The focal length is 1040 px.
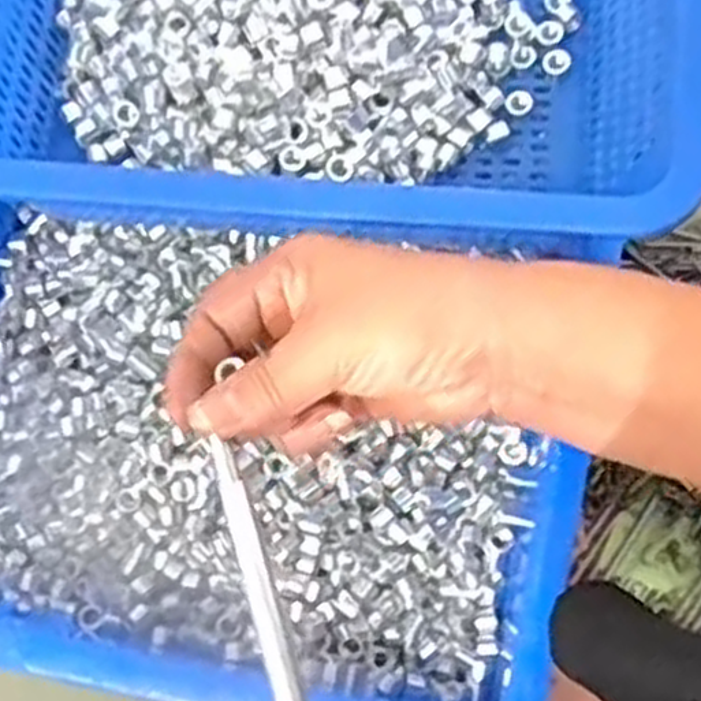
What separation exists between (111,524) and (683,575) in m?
0.328

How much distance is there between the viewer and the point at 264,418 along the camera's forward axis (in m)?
0.360

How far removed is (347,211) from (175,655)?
225 millimetres

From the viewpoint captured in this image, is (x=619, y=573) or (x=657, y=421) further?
(x=619, y=573)

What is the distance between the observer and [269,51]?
0.468 m

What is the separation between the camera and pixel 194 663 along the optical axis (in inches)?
18.52

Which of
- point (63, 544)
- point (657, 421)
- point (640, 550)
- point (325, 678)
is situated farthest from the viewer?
point (640, 550)

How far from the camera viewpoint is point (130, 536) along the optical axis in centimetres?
49.4

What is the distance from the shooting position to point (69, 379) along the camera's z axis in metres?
0.518

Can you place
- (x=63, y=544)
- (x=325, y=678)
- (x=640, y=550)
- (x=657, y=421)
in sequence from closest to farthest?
1. (x=657, y=421)
2. (x=325, y=678)
3. (x=63, y=544)
4. (x=640, y=550)

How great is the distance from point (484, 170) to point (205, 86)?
134 mm

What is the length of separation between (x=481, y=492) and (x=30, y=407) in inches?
8.85

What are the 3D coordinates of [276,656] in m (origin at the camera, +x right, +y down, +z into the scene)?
(-0.026, 0.108, 0.359)

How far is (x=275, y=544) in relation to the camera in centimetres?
48.9

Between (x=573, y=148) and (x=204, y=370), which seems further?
(x=573, y=148)

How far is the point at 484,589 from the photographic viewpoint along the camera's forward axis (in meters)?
0.462

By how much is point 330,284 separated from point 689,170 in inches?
5.36

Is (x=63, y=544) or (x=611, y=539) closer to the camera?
(x=63, y=544)

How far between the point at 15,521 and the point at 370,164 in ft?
0.796

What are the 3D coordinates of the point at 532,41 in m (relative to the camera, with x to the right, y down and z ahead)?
(0.084, -0.143, 0.501)

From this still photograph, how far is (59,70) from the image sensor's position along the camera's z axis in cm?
49.4

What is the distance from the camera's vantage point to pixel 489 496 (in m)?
0.480

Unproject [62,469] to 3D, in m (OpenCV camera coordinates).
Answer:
(-0.142, 0.059, 0.503)
